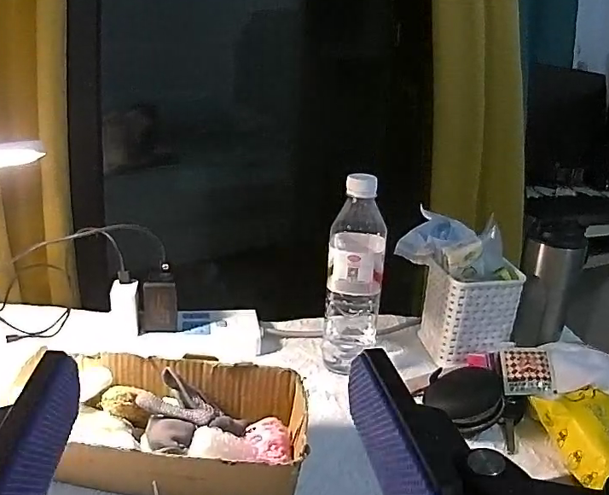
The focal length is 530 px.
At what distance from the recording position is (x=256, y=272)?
114.8cm

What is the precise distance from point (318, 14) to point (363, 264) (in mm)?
717

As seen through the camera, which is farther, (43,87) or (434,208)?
(434,208)

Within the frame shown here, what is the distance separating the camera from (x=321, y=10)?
105.2 cm

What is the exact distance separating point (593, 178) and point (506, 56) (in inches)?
34.40

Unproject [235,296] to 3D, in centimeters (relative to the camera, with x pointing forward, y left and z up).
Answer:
(114.3, 14.9, -10.8)

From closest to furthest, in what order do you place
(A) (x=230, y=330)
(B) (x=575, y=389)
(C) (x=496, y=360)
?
1. (B) (x=575, y=389)
2. (C) (x=496, y=360)
3. (A) (x=230, y=330)

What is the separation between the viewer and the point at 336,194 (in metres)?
1.175

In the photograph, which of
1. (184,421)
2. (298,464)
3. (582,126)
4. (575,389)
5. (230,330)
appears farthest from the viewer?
(582,126)

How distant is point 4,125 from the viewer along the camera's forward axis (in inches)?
25.88

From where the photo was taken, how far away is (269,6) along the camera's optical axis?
990 millimetres

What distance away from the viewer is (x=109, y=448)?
0.356 meters

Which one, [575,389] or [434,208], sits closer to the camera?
[575,389]

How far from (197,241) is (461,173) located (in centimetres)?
58.5

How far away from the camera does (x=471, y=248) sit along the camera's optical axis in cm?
58.2

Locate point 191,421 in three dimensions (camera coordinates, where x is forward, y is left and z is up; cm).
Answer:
(42.0, 9.1, -14.7)

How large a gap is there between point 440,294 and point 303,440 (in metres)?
0.290

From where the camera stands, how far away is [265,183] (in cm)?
109.3

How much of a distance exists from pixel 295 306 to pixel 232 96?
1.630 ft

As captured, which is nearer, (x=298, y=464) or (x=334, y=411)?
(x=298, y=464)

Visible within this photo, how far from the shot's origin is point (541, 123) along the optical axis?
152.3 cm

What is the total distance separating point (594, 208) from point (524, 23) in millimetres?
611

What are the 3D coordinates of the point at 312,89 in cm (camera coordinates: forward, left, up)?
(109.0, -2.3, 33.6)
